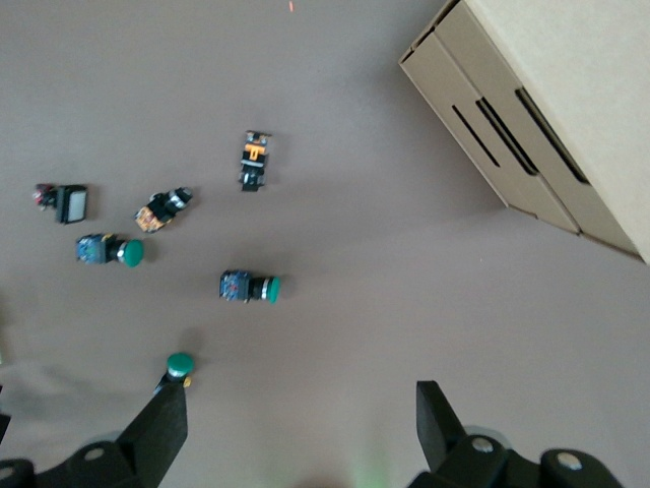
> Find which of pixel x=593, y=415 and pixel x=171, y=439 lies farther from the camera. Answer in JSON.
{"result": "pixel x=593, y=415"}
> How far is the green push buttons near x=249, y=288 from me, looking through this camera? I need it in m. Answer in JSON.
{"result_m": 0.55}
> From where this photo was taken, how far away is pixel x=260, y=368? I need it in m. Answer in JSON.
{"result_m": 0.61}
